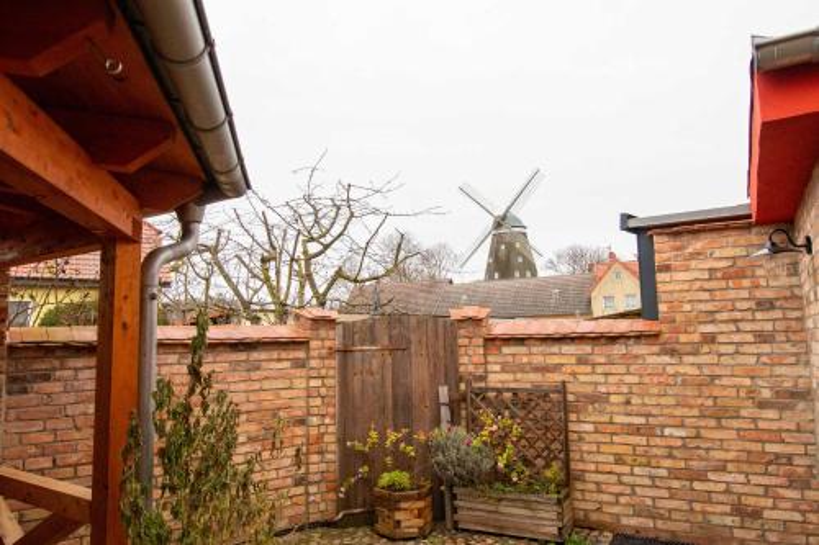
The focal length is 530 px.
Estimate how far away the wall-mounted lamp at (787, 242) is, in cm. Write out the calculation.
Edge pixels: (752, 254), (812, 252)
Actual size ≈ 35.8 cm
Size in pixels = sqrt((812 - 752)^2 + (254 - 252)^2) = 60 px
Depth = focal length * actual size / size in pixels = 530 * 35.8 / 60 = 316.2 cm
